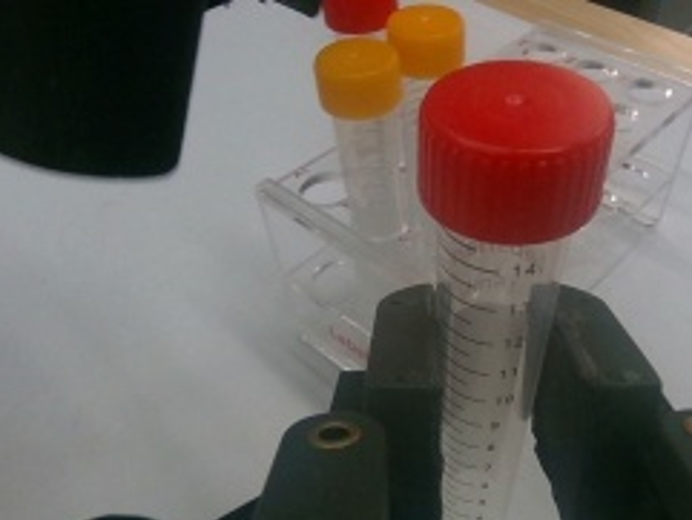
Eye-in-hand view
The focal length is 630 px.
If someone meant to list the centrifuge tube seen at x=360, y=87 and the red cap seen at x=515, y=116 from left to right but mistakenly went right to left, which would they name first, the centrifuge tube or the red cap seen at x=515, y=116?
the red cap
Would a student be correct in claiming the camera is closer to the centrifuge tube than to the red cap seen at x=515, y=116?
no
From the camera's view, is it untrue that the red cap seen at x=515, y=116 is not to the left of the centrifuge tube?
no
A shout from the camera bounces off each object. Which of the red cap seen at x=515, y=116 or the centrifuge tube sends its echo back slower?
the centrifuge tube
